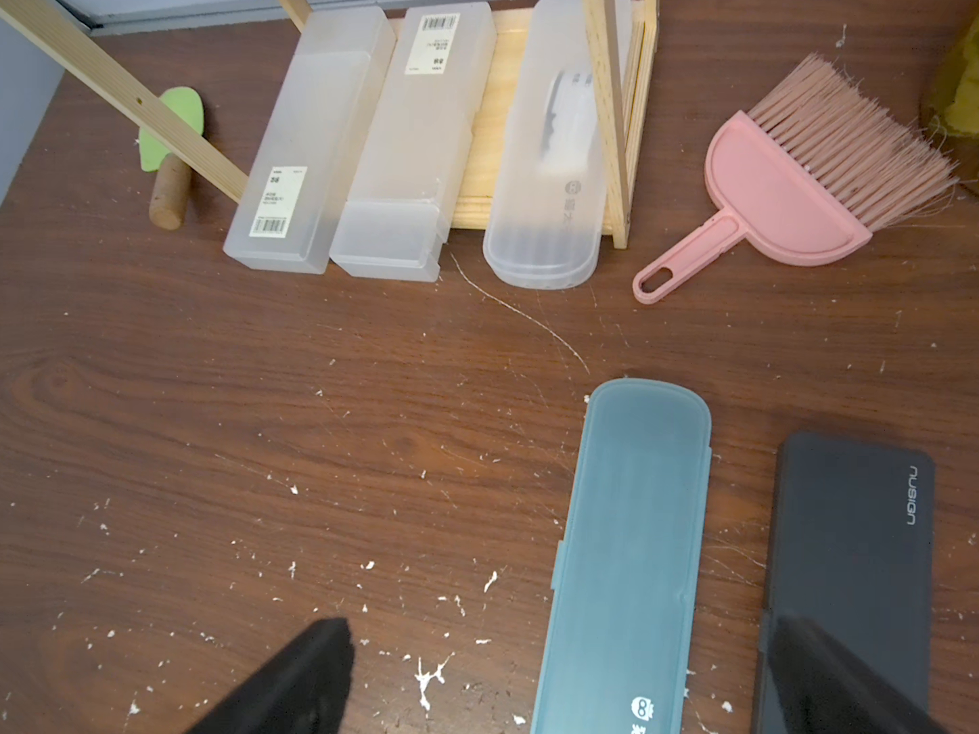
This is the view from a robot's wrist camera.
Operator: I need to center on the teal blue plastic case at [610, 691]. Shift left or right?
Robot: Right.
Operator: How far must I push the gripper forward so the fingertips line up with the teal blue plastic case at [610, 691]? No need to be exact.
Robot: 3 in.
